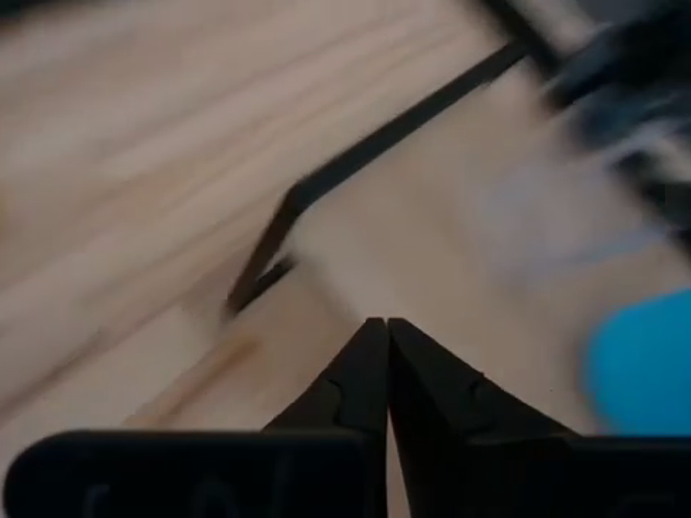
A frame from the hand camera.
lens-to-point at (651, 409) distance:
9.5 inches.
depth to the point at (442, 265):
10.1 inches.
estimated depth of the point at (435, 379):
2.9 inches.
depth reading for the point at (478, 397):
2.6 inches.
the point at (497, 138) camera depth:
12.6 inches.
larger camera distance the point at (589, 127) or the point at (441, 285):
The point at (589, 127).
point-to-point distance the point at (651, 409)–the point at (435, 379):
9.0 inches.
